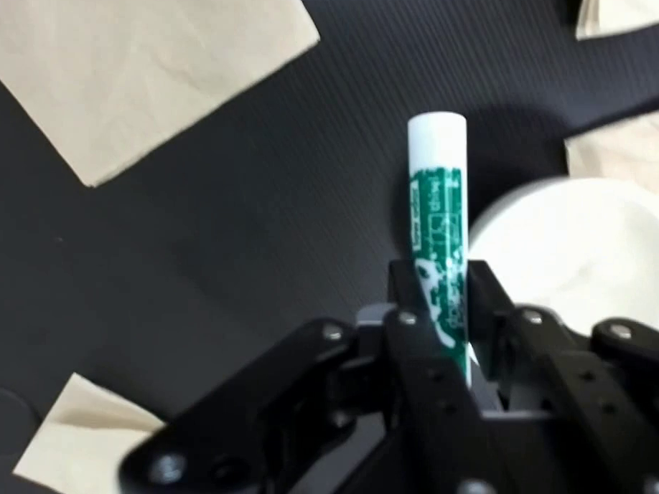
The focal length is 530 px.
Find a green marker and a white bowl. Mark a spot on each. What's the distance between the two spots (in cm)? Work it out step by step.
Green marker: pixel (438, 129), depth ~ 16.1 cm
White bowl: pixel (581, 241), depth ~ 32.8 cm
Difference in the image plane ~ 12.6 cm
Depth difference = 32.8 - 16.1 = 16.7 cm
Distance = sqrt(difference in the image plane**2 + depth difference**2) = sqrt(12.6**2 + 16.7**2) = 20.9 cm
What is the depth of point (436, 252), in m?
0.160
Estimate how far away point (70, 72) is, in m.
0.290
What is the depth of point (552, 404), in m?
0.095
